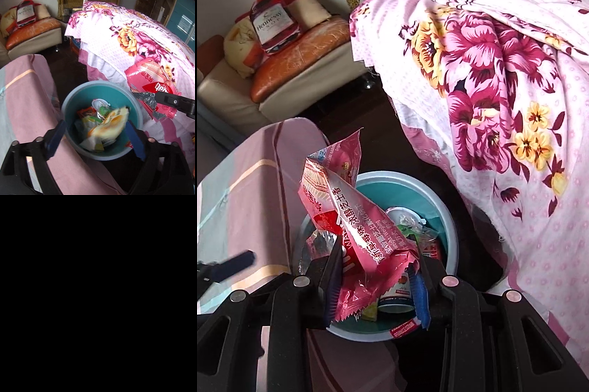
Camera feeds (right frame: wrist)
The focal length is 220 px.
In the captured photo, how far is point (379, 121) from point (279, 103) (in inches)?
21.28

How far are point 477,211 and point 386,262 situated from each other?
0.33 m

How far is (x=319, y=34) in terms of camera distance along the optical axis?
2.768 ft

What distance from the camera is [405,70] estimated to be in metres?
0.31

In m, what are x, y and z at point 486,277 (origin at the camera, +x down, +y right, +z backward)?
(0.193, 0.224, -0.451)

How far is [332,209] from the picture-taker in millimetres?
112

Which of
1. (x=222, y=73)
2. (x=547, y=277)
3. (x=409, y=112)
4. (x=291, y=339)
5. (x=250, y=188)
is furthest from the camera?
(x=222, y=73)

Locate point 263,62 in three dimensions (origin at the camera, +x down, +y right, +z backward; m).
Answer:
(-0.846, -0.804, -0.970)

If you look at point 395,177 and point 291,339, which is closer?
point 291,339

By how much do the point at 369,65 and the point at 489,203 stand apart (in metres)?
0.47

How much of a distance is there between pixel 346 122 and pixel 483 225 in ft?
3.13

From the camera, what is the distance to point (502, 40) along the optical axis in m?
0.16

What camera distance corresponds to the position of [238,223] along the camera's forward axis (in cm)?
29.0

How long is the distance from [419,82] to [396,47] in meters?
0.08

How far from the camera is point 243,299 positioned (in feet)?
0.19

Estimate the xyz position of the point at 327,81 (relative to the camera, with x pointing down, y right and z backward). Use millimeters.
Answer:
(-592, -329, -960)

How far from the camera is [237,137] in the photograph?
0.93 m

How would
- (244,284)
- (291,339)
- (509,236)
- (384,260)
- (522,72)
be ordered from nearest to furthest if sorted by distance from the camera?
(291,339) < (384,260) < (522,72) < (509,236) < (244,284)

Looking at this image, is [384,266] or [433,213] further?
[433,213]

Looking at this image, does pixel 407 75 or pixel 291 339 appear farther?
pixel 407 75

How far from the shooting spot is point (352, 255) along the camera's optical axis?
104mm

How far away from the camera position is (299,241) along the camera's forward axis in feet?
0.99

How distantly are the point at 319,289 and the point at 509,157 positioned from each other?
6.84 inches
